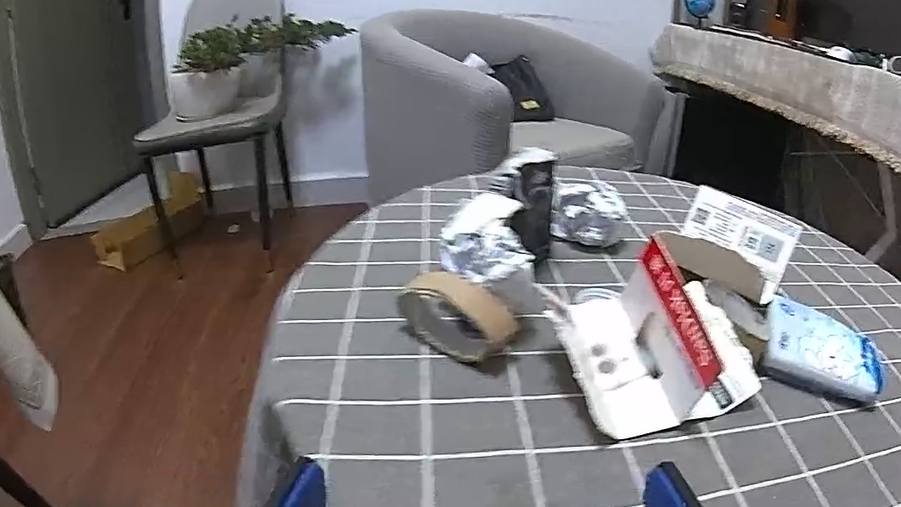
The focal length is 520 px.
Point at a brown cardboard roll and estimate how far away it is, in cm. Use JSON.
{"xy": [459, 302], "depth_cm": 23.0}
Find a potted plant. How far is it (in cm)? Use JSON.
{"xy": [208, 72], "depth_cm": 110.4}
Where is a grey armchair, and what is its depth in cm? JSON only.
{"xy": [435, 117], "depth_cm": 98.1}
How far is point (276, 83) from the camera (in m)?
1.341
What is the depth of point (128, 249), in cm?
135.3
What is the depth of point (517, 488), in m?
0.187
